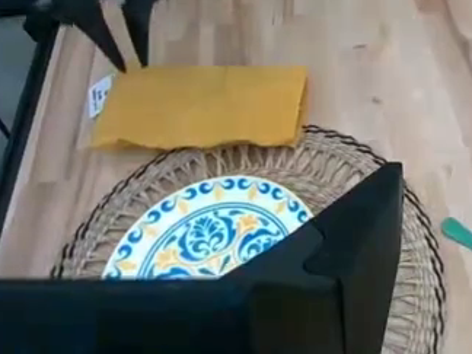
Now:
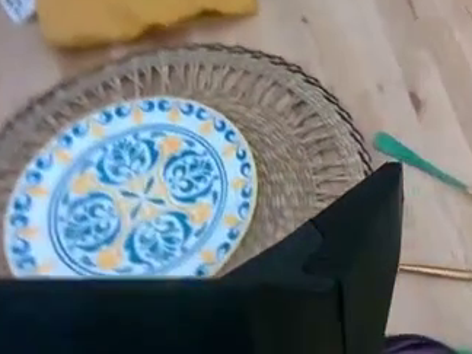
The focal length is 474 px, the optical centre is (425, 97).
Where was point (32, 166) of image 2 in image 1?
[124, 239]
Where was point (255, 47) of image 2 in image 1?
[329, 127]
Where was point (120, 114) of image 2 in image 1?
[203, 190]
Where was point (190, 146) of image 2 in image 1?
[264, 225]
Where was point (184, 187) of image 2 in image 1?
hidden
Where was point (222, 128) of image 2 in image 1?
[295, 209]
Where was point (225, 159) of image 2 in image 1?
hidden
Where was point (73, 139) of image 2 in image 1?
[161, 213]
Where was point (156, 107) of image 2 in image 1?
[236, 184]
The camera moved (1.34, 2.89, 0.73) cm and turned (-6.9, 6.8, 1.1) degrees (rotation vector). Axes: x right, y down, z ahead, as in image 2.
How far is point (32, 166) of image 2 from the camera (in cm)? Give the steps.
Match in image 1: (124, 239)
Lens distortion: too large to triangulate
Depth by eye ≈ 42.6 cm
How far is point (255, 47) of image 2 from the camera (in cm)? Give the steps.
Match in image 1: (329, 127)
Lens distortion: small
Corrected for the turn = (329, 127) rotated by (6.9, -6.8, -1.1) degrees = (269, 72)
Shift in y = 72 − 47 = 25 px
Pixels from centre = 72 − 97 = -25 px
Depth = (focal length × move down − pixels from centre × move ahead) / shift = (474 × 2.89 − (-25) × 0.73) / 25 = (1369.86 − (-18.25)) / 25 = 1388.11 / 25 = 55.5 cm
